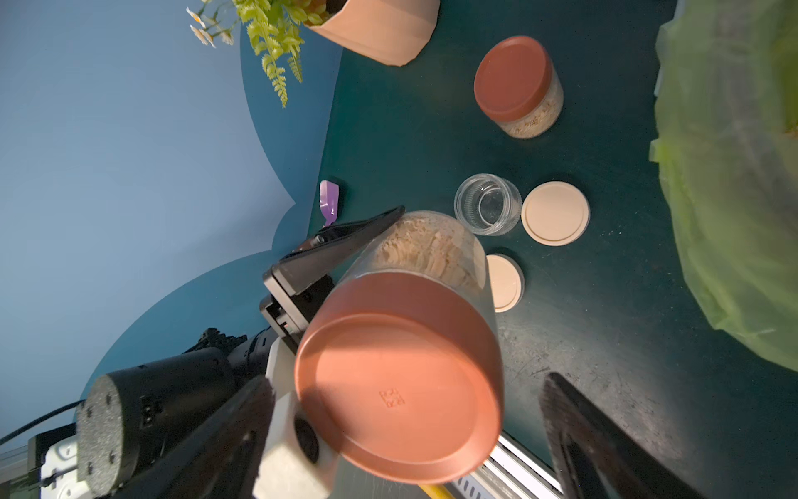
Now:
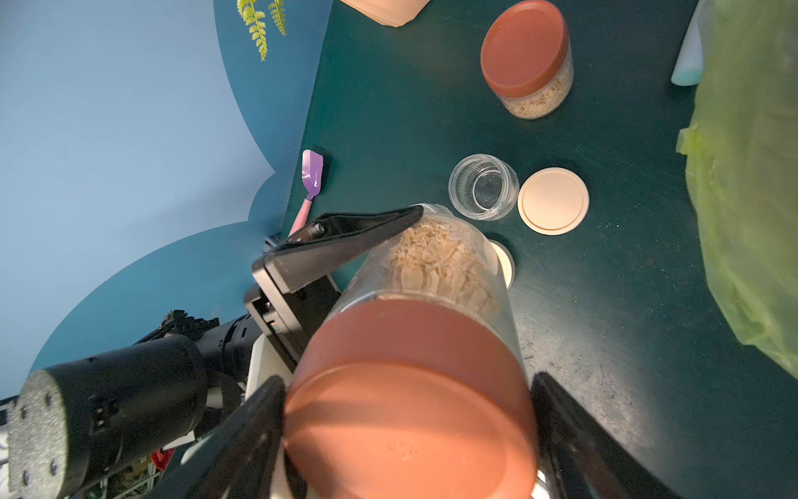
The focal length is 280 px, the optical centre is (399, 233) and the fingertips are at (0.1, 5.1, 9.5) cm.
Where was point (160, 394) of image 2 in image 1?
[196, 396]
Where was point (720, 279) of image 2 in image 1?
[694, 272]
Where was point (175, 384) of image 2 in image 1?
[208, 388]
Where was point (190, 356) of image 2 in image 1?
[220, 364]
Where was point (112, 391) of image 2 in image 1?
[158, 392]
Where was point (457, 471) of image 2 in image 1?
[437, 418]
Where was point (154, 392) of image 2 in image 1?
[191, 395]
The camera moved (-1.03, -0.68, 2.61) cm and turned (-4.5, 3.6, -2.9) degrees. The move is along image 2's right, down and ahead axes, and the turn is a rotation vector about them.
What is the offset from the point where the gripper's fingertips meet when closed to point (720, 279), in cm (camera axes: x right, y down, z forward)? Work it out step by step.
In image 1: (694, 272)
Lens distortion: small
With the camera's turn undone = (694, 272) rotated by (4.5, -3.6, 2.9) degrees = (655, 262)
Parallax in x = 655 − 720 = -65 px
Pixels from centre = 655 − 399 = 256 px
Depth = (focal length × move right − pixels from centre × move ahead) / parallax = (280 × (-1.03) − 256 × 2.61) / (-65) = (-288.4 − 668.16) / (-65) = -956.56 / (-65) = 14.7 cm
Right of the camera = (x − centre x) × depth / focal length = (720 − 399) × 14.7 / 280 = 16.9 cm
Down from the camera = (y − centre y) × depth / focal length = (279 − 233) × 14.7 / 280 = 2.4 cm
From the fingertips = (right, down, depth) − fingertips = (16.9, 2.4, 14.7) − (0.1, 5.1, 9.5) = (16.8, -2.7, 5.2) cm
Between the fingers? no
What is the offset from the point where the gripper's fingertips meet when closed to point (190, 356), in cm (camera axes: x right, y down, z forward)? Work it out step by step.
In image 1: (220, 364)
Lens distortion: small, but non-square pixels can throw off triangulation
Depth by eye ≈ 18.4 cm
Right of the camera ≈ -13.8 cm
Down from the camera ≈ 7.6 cm
From the fingertips = (right, down, depth) − fingertips = (-13.8, 7.6, 18.4) − (0.1, 5.1, 9.5) = (-13.9, 2.5, 8.9) cm
Between the fingers? no
